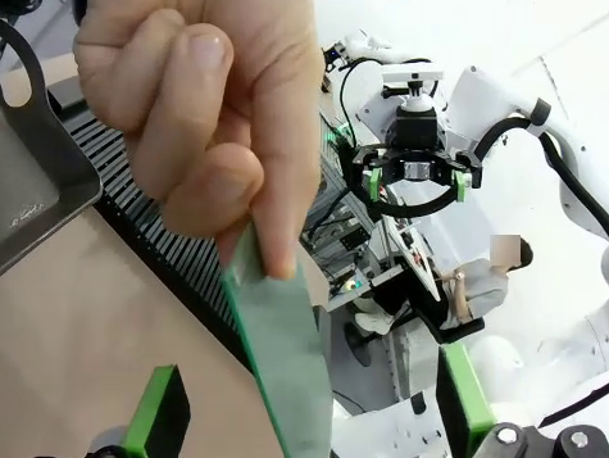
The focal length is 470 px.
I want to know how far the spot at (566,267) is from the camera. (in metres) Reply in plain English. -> The camera sees the spot at (566,267) at a depth of 3.4m.
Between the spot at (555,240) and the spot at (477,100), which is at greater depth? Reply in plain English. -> Of the pair the spot at (555,240) and the spot at (477,100), the one farther out is the spot at (555,240).
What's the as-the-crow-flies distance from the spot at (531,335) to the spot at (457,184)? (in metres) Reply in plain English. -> The spot at (531,335) and the spot at (457,184) sit about 3.2m from each other.
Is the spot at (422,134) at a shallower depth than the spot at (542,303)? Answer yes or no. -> Yes
